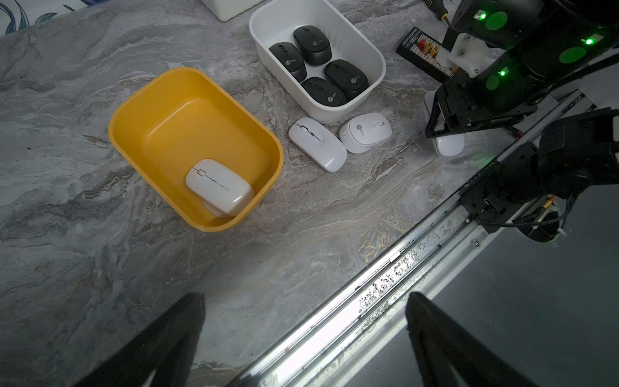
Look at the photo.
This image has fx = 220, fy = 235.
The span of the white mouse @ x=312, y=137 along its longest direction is 4.3 inches.
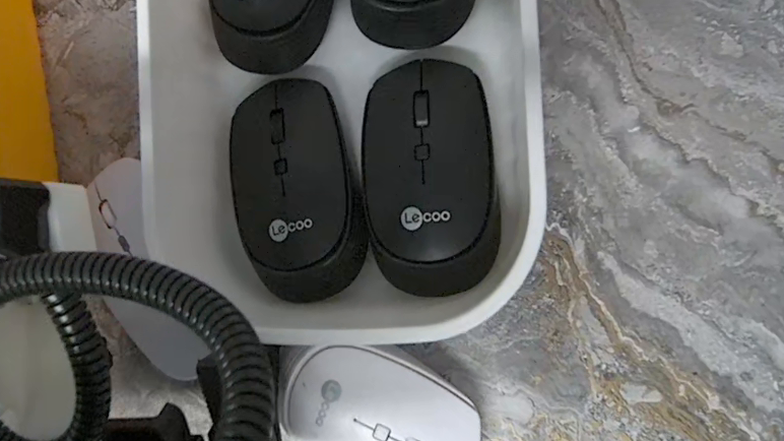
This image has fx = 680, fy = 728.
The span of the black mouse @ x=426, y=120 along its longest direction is 3.8 inches.
